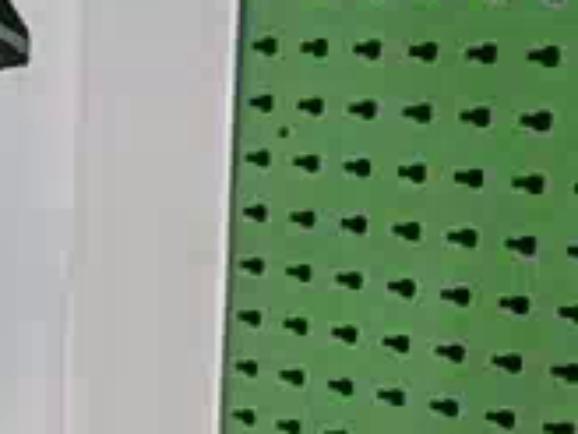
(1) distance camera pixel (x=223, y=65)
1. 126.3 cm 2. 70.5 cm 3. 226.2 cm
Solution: 2
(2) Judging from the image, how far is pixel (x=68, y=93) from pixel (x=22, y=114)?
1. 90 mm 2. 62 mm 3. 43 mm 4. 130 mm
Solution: 3
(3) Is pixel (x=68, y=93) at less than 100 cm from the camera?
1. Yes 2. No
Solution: 1
